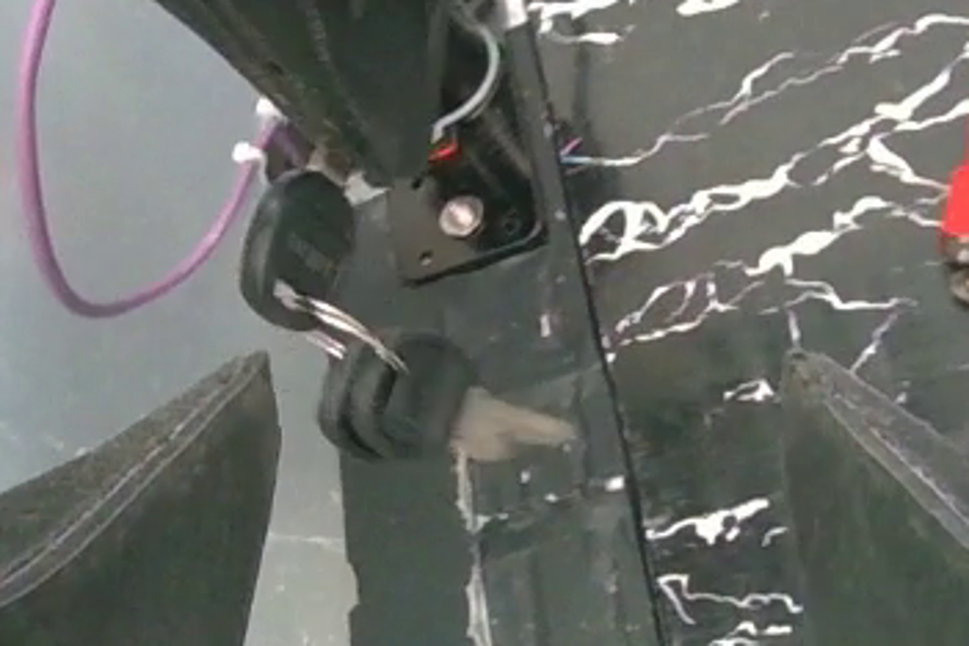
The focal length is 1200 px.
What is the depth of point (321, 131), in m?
0.192
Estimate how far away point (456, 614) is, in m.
0.450
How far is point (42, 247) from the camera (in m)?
0.620
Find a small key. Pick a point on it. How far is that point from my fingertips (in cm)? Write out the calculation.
Where the fingertips would meet: at (476, 369), depth ~ 14.9 cm
Small key: at (299, 230), depth ~ 18.9 cm
Ahead = object depth - fingertip depth = 18.9 - 14.9 = 4.0 cm
Right of the fingertips ~ -3.0 cm
Down from the fingertips ~ -1.7 cm
Distance = sqrt(ahead**2 + right**2 + down**2) = sqrt(4.0**2 + (-3.0)**2 + (-1.7)**2) = 5.3 cm
